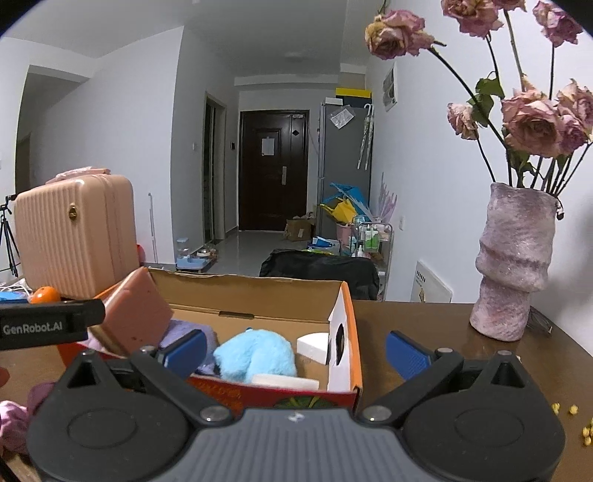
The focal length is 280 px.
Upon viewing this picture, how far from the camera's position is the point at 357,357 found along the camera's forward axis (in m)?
0.225

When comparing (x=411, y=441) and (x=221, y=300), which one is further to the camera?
(x=221, y=300)

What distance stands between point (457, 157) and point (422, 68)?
0.661 m

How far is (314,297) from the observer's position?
1.326 feet

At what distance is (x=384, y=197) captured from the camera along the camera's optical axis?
6.969 feet

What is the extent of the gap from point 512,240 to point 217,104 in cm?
398.7

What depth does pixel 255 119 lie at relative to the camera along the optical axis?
419.6 cm

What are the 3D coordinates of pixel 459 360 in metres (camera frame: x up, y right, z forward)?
(-0.032, 0.055, 0.078)

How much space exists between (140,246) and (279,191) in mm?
2612

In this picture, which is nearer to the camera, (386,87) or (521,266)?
(521,266)

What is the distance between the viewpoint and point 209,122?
325.4cm

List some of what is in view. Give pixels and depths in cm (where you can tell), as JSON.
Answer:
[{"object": "sponge", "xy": [135, 315], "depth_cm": 24.2}, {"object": "pink cloth", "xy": [15, 419]}, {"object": "blue plush toy", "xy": [256, 354], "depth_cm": 27.8}, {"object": "box", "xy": [345, 308]}, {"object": "pink vase", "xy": [513, 263], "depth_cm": 30.6}]

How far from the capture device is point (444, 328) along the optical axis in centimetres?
39.6

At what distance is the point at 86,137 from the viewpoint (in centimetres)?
226.9

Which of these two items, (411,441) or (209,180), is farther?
(209,180)

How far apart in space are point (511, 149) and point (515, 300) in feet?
0.727

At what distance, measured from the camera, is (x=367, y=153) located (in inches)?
104.39

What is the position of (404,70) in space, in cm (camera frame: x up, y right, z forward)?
(130.4, 70.5, 137.4)
